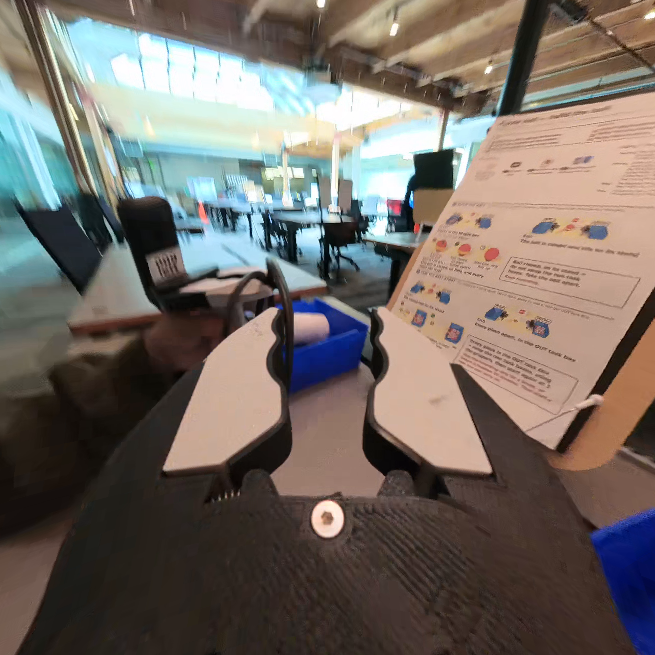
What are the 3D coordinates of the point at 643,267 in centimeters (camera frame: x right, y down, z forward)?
(32.7, -6.2, 28.4)

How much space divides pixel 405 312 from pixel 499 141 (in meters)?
0.316

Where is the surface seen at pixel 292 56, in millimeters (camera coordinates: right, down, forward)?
(-583, -4485, 4541)

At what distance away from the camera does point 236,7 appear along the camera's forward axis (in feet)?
12.946

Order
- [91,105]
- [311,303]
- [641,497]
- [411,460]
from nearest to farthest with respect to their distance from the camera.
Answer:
1. [411,460]
2. [641,497]
3. [311,303]
4. [91,105]

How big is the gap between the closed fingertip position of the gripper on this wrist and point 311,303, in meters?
0.580

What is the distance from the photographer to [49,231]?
103.0 centimetres

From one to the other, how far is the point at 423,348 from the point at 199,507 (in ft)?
0.264

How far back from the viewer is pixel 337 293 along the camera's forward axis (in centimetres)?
333.0

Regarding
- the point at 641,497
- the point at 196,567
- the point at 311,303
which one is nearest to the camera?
the point at 196,567

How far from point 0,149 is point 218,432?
691.1 centimetres

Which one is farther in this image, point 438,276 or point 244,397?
point 438,276

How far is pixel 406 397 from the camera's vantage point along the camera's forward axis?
8.0cm

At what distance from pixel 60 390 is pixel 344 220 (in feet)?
11.996

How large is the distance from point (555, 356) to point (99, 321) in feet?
3.065

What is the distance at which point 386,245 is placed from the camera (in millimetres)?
2163

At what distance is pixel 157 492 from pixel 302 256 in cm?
497.1

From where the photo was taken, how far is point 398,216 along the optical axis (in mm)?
4446

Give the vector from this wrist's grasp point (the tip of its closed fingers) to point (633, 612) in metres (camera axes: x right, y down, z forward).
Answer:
(0.286, 0.274, 0.112)

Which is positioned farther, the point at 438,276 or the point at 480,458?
the point at 438,276

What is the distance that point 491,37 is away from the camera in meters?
4.556

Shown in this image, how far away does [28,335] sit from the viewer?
2.186 m

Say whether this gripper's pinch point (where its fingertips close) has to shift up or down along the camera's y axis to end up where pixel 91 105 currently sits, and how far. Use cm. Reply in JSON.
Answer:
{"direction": "up", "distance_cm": 367.0}

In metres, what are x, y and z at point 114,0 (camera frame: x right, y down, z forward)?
(-2.630, -4.040, 3.392)

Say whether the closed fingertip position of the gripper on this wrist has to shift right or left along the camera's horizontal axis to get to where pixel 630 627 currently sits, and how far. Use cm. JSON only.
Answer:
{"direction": "right", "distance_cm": 27.3}

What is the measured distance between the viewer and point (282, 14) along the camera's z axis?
4.094m

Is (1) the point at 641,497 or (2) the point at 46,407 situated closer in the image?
(2) the point at 46,407
